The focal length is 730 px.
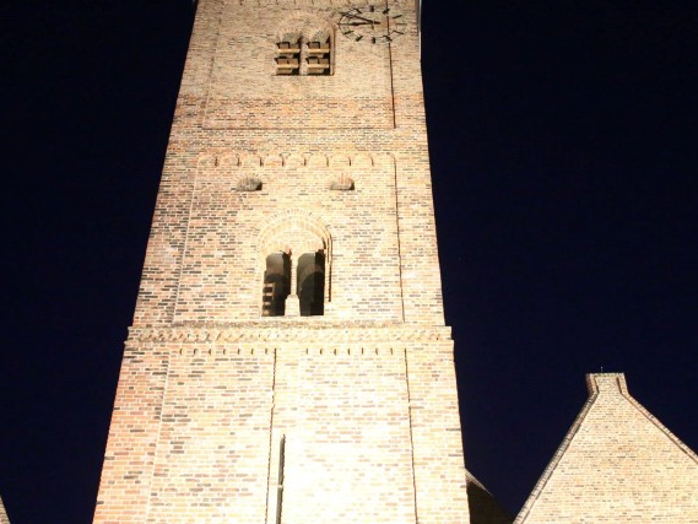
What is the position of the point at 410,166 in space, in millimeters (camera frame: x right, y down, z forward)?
(1055, -1649, 12572)

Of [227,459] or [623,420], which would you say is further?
[623,420]

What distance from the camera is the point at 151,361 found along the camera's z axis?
394 inches

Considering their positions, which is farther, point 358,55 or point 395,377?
point 358,55

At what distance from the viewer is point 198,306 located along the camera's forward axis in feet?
35.0

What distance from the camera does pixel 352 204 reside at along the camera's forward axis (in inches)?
473

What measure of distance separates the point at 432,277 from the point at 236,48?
282 inches

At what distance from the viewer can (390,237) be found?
37.9 ft

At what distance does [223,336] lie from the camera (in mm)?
10264

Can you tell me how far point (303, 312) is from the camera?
11864 millimetres

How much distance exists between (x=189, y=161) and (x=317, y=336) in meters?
4.27

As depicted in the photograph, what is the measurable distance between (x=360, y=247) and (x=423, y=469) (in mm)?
3687

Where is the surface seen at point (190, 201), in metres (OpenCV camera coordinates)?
(-2.59, -0.99, 11.95)

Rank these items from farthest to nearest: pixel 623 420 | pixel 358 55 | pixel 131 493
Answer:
pixel 358 55
pixel 623 420
pixel 131 493

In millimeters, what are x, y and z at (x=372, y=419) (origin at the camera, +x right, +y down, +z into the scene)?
(305, 2065, 9656)

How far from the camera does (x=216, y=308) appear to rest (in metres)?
10.7

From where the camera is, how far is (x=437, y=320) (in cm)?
1049

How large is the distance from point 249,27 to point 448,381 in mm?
9453

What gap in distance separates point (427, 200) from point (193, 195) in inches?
152

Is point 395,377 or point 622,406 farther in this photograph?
point 622,406

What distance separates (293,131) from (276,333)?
435 cm

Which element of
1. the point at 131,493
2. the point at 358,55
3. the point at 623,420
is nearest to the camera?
the point at 131,493

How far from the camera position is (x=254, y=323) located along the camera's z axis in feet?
34.1
